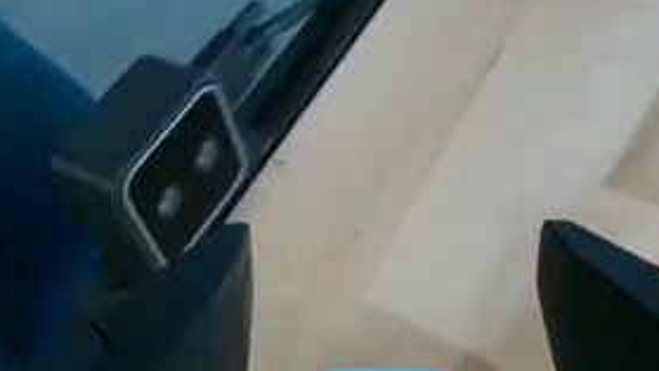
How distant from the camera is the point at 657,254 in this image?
0.746 ft

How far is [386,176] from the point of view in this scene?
9.88 inches

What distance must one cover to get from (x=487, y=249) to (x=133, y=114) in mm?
111

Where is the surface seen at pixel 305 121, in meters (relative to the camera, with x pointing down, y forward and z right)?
(-0.022, 0.266, -0.008)

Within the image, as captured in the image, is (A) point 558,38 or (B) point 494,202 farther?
(A) point 558,38

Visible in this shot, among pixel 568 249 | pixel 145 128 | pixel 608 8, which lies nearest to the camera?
pixel 568 249

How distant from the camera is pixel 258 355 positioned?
0.220 meters

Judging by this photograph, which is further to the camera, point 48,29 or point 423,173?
point 48,29

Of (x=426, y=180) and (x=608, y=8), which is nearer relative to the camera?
(x=426, y=180)

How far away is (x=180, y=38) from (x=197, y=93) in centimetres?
126.8

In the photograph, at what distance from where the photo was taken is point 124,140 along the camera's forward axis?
198 mm

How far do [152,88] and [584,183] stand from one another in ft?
0.446

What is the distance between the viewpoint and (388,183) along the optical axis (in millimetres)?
249

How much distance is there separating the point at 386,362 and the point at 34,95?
424 millimetres

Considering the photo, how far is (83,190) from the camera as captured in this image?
197 millimetres

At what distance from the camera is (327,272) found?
233 mm

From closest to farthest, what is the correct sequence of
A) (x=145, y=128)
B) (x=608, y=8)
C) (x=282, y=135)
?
1. (x=145, y=128)
2. (x=282, y=135)
3. (x=608, y=8)

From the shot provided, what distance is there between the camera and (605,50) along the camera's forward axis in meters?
0.275

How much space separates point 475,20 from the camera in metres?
0.288

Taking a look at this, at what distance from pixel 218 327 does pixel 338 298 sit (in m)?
0.145

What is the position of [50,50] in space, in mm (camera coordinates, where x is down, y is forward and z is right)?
(-256, 1438, -529)

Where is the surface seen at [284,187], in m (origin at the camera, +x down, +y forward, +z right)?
(0.000, 0.252, -0.015)

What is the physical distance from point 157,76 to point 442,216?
0.097 metres
